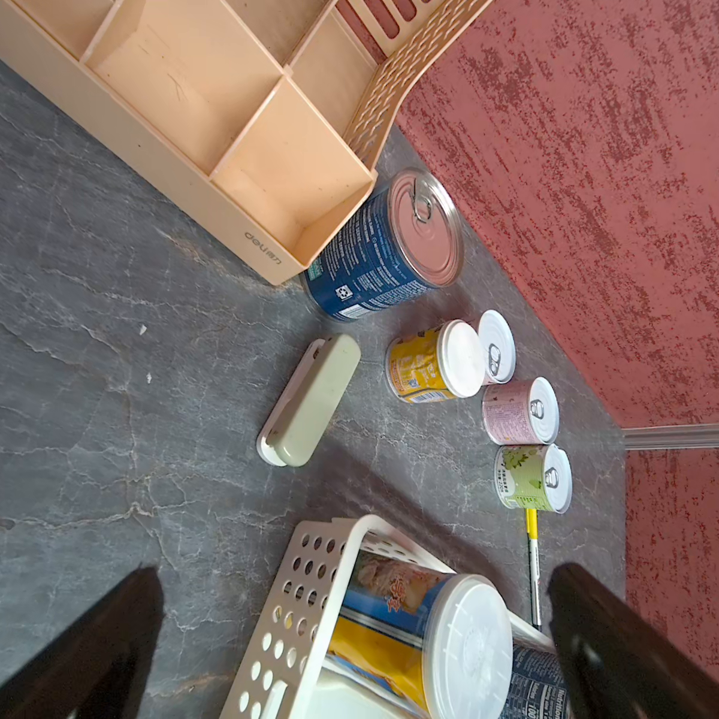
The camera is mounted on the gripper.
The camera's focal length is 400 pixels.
> Along the approach axis only, how far from the fingertips to the yellow can seen at (437,363) in cm?
Around 25.1 cm to go.
> Is the gripper pointing at the blue can seen at (393,253) tightly enough, meaning within 1.7 cm? Return a boolean.
False
> If the end effector travels 12 cm straight along where it's pointed, does it stop short of the green can seen at (533,468)? Return a boolean.
True
> to reach the yellow can seen at (437,363) do the jaws go right? Return a boolean.
True
> Work out how far left or right the green can seen at (533,468) is from the claw. Report lengths in cm.
Close to 20.8 cm right.
> Would the hand remain short of the blue can seen at (393,253) following a 9 cm forward move along its axis? Return a boolean.
True
